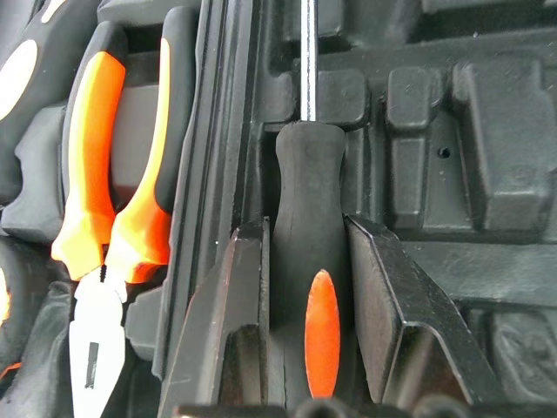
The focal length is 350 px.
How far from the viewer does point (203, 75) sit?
0.117 meters

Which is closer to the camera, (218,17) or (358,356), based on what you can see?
(358,356)

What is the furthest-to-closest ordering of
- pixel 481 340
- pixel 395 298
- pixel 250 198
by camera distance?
1. pixel 250 198
2. pixel 481 340
3. pixel 395 298

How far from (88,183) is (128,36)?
0.219ft

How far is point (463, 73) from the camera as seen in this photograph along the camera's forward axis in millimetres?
97

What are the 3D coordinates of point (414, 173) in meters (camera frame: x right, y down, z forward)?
(0.039, -0.011, 0.099)

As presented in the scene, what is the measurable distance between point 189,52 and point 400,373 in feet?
0.393

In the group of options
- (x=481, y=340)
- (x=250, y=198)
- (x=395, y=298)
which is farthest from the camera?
(x=250, y=198)

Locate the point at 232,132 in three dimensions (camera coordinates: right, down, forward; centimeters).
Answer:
(-1.5, -2.5, 10.9)

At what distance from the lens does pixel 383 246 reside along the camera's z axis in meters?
0.075

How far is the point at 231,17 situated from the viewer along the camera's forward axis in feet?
0.392

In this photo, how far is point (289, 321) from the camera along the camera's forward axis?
76 mm

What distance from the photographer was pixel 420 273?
0.069 meters

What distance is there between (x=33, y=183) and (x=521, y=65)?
0.169 metres

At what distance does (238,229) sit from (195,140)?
0.041 m

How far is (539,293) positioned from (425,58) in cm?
8.0

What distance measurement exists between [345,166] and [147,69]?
9.2cm

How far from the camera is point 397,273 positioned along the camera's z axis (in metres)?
0.068

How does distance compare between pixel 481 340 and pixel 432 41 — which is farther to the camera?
pixel 432 41

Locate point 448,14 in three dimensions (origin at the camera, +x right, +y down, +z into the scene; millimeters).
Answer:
(54, -64, 109)

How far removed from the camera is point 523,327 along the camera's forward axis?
8.4 cm

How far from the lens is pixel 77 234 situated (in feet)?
0.383

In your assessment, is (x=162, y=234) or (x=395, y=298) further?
(x=162, y=234)
